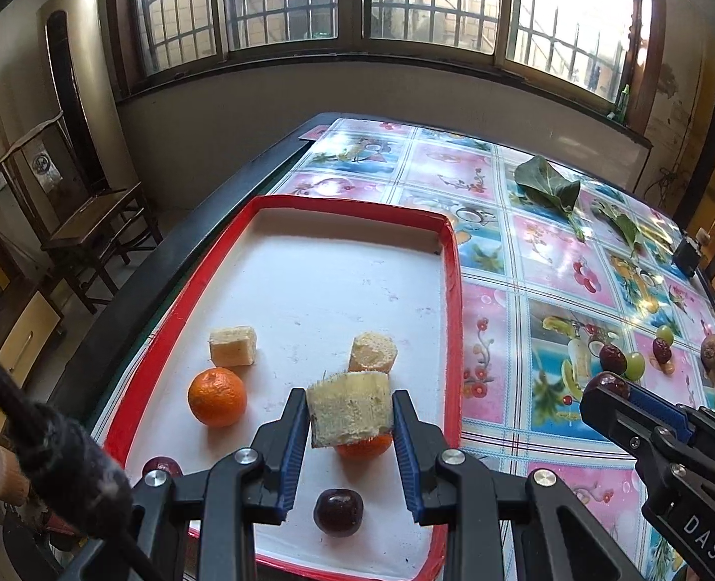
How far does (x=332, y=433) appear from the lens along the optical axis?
3.82 inches

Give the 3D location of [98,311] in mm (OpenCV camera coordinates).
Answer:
(-1299, 72, 1155)

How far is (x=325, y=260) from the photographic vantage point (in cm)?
27.8

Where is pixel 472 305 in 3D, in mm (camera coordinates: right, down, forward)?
(97, 12, 250)

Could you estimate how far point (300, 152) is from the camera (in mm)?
458

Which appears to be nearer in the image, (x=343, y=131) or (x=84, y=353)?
(x=84, y=353)

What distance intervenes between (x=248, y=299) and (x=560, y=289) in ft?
0.971

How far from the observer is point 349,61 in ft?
3.254

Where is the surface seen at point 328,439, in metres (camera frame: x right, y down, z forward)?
(-0.010, 0.050, 0.097)

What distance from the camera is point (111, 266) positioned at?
1.396 metres

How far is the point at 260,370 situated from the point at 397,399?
126mm

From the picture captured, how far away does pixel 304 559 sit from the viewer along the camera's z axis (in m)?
0.120

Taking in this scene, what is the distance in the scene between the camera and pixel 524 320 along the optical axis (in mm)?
240

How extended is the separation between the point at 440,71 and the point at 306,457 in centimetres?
128.2

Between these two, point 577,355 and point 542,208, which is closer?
point 577,355

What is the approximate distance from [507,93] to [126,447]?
1.395m

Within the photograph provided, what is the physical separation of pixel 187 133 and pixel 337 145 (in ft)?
4.368

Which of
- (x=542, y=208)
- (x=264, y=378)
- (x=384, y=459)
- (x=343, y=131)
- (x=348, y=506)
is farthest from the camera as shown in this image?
(x=343, y=131)

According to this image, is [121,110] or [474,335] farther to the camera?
[121,110]

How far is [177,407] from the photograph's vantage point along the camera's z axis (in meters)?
0.176

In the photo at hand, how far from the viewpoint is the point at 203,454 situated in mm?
157

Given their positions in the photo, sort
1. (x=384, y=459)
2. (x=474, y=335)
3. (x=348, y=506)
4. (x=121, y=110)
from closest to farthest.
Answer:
(x=348, y=506) → (x=384, y=459) → (x=474, y=335) → (x=121, y=110)

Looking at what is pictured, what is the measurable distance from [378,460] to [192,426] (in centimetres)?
12.2
